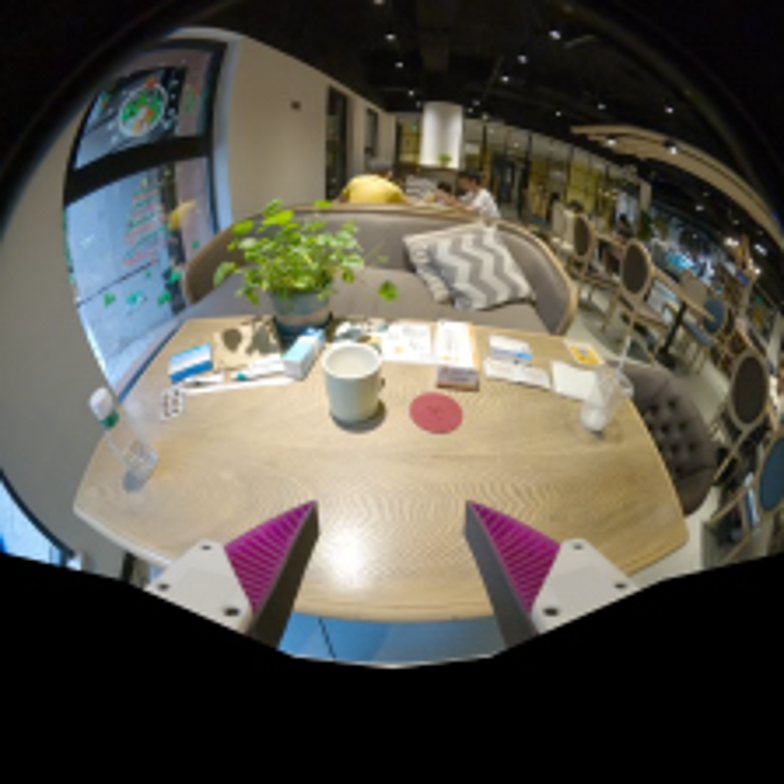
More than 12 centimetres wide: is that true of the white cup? No
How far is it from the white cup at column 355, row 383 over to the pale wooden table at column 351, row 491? approx 14.7 centimetres
